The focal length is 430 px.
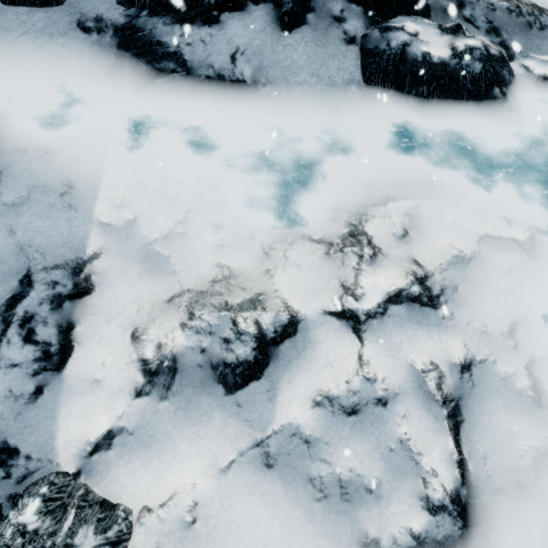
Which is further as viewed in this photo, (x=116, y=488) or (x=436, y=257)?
(x=436, y=257)

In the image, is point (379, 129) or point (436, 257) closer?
point (436, 257)

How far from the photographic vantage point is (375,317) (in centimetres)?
358

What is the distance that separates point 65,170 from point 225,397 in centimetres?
281

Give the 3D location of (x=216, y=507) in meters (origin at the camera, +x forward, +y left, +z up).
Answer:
(2.99, 0.39, -1.56)

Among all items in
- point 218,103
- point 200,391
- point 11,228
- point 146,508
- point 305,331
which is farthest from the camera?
point 218,103

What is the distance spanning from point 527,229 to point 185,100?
415cm

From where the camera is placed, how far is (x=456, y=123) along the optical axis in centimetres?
539

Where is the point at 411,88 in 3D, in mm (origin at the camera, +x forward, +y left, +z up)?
(5294, -1755, 2384)

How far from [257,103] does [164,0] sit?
1.82 metres

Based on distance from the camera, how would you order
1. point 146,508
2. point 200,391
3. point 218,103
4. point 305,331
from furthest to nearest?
point 218,103, point 305,331, point 200,391, point 146,508

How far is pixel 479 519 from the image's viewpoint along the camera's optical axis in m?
3.21

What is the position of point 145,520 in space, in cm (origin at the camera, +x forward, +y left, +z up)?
(286, 83, -158)

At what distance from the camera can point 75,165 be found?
4322mm

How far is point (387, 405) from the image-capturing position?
10.8ft

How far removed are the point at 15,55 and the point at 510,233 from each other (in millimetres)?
6071

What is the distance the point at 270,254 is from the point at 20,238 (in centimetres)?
222

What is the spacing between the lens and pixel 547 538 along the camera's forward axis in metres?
3.31

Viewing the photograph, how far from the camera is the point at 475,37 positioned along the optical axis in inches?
211

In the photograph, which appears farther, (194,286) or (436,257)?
(436,257)

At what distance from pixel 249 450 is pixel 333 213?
2.41 meters

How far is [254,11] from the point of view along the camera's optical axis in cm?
515

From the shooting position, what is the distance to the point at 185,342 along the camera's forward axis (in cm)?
332
